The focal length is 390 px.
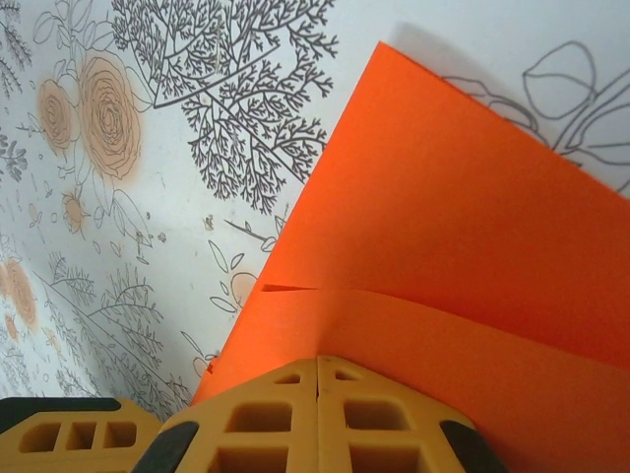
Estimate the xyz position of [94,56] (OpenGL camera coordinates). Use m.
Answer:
(-0.072, 0.058, -0.125)

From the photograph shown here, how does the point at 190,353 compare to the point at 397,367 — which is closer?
the point at 397,367

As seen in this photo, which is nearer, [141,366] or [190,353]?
[190,353]

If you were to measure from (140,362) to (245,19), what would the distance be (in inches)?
5.31

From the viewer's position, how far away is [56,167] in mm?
163

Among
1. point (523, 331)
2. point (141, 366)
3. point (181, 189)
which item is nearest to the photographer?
point (523, 331)

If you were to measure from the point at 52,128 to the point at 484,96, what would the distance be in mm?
166

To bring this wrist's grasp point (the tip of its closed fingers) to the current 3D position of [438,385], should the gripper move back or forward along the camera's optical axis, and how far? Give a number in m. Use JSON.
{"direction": "back", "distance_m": 0.022}

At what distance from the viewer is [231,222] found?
103 mm

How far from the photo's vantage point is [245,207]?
9.8cm

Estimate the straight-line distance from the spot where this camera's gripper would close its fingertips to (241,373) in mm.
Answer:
28

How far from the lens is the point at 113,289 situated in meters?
0.16

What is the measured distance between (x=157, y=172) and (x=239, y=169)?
0.04 metres

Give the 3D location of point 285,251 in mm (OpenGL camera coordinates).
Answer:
(-7, -4, -90)

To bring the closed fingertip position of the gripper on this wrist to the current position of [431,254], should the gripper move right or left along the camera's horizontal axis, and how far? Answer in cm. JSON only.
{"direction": "right", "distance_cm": 2.0}

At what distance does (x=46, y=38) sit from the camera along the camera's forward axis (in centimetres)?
14.2

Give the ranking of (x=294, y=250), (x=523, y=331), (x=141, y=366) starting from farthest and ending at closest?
(x=141, y=366)
(x=294, y=250)
(x=523, y=331)

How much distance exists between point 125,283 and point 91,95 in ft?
0.23

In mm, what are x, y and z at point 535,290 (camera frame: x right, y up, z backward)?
(34, -8, -59)

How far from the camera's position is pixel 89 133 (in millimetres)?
139

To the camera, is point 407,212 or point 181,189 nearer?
point 407,212

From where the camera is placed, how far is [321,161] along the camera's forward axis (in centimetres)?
7.9

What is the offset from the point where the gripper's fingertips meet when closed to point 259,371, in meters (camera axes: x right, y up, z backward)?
(-0.016, -0.003, -0.012)

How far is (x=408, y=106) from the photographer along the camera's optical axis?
0.07 metres

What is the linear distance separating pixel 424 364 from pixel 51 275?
0.20 metres

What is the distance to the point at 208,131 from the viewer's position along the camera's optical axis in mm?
100
